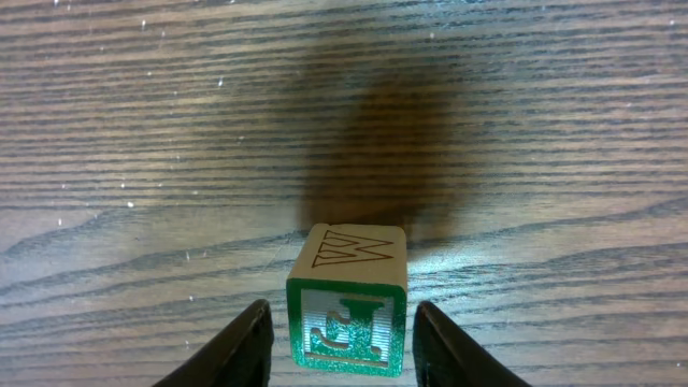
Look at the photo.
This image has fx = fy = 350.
Q1. Need the left-right offset of the green-faced cube wrt the fingertips. Use mm.
A1. right 2

Q2. In the image, to point at the green-faced cube, up or down for the end effector?
A2. up

